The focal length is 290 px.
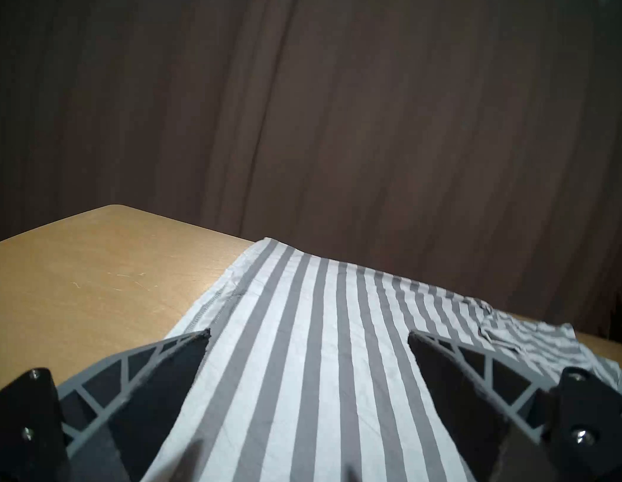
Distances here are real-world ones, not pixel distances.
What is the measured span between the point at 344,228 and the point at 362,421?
82.6cm

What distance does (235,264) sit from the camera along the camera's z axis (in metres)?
0.372

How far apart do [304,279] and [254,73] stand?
780 millimetres

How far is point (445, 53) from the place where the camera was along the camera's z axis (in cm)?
82.1

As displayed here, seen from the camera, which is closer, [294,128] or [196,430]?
[196,430]

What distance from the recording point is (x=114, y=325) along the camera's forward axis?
0.706 feet

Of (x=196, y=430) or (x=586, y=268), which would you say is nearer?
(x=196, y=430)

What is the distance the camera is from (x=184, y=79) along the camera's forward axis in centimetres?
89.9

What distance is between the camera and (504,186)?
90.6 centimetres

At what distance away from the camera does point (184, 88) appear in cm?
90.7

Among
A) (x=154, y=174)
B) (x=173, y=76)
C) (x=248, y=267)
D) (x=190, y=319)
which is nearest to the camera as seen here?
(x=190, y=319)

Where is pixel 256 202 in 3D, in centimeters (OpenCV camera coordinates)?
(-18.8, -13.5, 99.7)

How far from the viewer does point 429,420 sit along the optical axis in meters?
0.208

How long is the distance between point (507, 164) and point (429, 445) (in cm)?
98.4

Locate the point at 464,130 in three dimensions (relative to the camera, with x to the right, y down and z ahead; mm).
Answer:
(486, -354, 874)

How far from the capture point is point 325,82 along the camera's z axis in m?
0.880

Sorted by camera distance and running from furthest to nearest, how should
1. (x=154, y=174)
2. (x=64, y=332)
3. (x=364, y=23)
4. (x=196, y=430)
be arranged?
1. (x=154, y=174)
2. (x=364, y=23)
3. (x=64, y=332)
4. (x=196, y=430)

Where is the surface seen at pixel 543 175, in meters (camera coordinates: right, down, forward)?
(0.791, -0.229, 0.881)

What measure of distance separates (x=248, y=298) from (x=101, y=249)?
7.45 inches

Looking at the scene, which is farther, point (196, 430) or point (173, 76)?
point (173, 76)

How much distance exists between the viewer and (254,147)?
94.8 cm

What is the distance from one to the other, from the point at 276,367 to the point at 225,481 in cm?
9.7

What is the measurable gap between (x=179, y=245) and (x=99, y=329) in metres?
0.197
